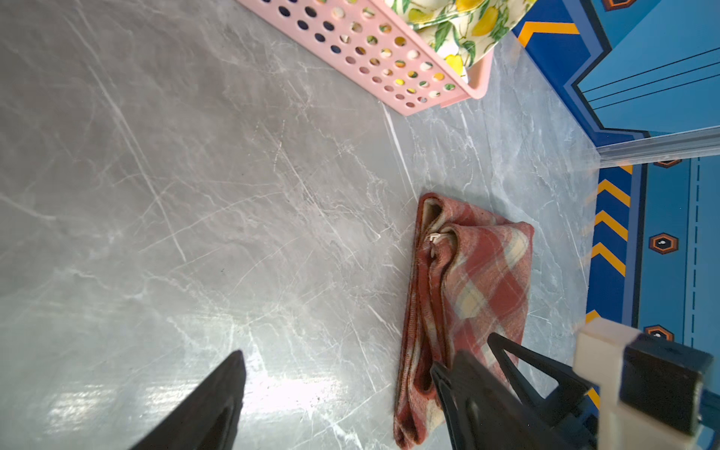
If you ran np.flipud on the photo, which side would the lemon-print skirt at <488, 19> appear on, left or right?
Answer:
right
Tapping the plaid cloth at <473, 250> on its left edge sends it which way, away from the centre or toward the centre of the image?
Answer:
away from the centre
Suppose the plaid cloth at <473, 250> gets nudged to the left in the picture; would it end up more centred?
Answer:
yes
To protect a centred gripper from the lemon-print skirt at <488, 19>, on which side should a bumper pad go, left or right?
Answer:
right
